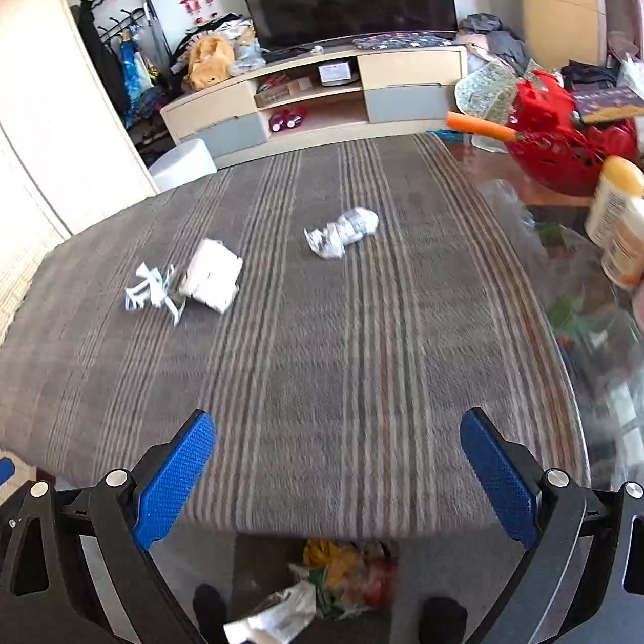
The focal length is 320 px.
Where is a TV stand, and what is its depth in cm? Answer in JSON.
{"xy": [315, 103], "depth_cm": 143.9}
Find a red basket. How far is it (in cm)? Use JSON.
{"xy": [566, 139], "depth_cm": 22.8}
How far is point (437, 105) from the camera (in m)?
1.15
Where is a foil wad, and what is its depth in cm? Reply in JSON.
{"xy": [343, 231], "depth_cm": 29.7}
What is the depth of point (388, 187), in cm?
36.2
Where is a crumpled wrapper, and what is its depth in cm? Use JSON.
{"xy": [151, 290], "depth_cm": 30.3}
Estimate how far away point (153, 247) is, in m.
0.41
